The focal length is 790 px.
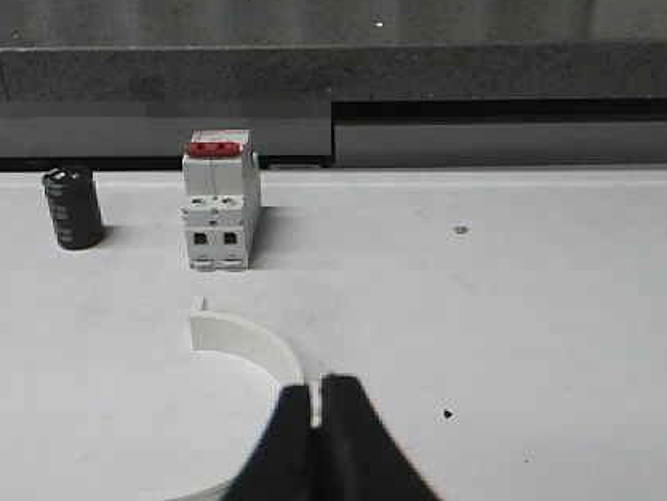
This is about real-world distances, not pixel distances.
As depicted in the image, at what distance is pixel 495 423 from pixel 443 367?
0.140ft

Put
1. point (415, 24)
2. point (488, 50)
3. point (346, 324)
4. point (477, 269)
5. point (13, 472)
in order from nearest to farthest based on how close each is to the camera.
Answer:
1. point (13, 472)
2. point (346, 324)
3. point (477, 269)
4. point (488, 50)
5. point (415, 24)

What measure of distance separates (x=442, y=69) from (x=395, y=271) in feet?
0.487

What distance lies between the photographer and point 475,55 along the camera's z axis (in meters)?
0.517

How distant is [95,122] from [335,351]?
0.279 metres

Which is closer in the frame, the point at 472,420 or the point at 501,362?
the point at 472,420

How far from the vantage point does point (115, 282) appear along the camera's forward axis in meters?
0.465

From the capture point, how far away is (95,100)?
547 mm

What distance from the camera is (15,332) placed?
426 millimetres

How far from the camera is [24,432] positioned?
361mm

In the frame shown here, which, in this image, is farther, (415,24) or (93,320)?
(415,24)

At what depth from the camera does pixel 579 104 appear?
554mm

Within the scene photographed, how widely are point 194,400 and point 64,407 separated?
0.061 meters

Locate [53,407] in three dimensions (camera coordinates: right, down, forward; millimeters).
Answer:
(-133, 74, 375)

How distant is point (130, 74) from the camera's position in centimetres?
53.5

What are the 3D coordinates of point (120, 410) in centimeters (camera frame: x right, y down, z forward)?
(-10.0, 7.5, 37.2)

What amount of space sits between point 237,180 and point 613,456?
0.792ft

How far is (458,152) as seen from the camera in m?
0.575

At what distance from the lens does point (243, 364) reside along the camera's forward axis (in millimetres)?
398

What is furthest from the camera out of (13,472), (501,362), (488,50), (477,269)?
(488,50)

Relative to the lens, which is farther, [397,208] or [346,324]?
[397,208]

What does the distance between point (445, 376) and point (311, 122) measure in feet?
0.802

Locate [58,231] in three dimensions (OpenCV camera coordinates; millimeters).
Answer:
(-172, -12, 488)
